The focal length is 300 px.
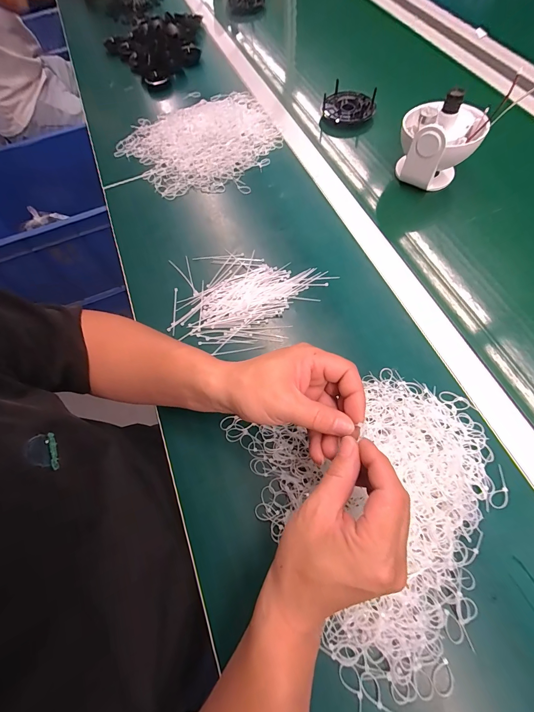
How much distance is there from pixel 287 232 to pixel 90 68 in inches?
31.35

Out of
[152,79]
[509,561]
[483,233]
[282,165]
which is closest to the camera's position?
[509,561]

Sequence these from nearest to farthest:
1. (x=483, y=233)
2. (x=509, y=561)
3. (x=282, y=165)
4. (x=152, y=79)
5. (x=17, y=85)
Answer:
(x=509, y=561)
(x=483, y=233)
(x=282, y=165)
(x=152, y=79)
(x=17, y=85)

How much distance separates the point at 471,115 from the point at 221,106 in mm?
447

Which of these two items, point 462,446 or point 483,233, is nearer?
point 462,446

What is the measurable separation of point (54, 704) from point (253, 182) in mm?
625

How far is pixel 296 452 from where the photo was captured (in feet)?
1.08

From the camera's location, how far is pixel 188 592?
28.6 centimetres

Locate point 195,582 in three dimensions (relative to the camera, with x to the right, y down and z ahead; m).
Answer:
(-0.069, 0.219, 0.292)

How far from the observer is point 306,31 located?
43.91 inches

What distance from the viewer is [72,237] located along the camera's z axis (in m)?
0.81

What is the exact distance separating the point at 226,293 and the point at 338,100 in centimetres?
48.4

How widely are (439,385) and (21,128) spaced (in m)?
1.45

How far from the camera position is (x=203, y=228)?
1.602 ft

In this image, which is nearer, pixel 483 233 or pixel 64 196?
pixel 483 233

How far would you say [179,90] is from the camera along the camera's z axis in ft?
2.28

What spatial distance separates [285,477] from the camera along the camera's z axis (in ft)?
1.05

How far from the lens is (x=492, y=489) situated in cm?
30.6

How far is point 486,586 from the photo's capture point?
0.908 ft

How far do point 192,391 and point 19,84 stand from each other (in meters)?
1.29

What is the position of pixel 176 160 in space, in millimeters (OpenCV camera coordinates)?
(-165, -357, 553)

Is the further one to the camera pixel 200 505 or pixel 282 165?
pixel 282 165

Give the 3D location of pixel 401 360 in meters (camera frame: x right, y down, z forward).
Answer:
(0.168, 0.006, 0.375)
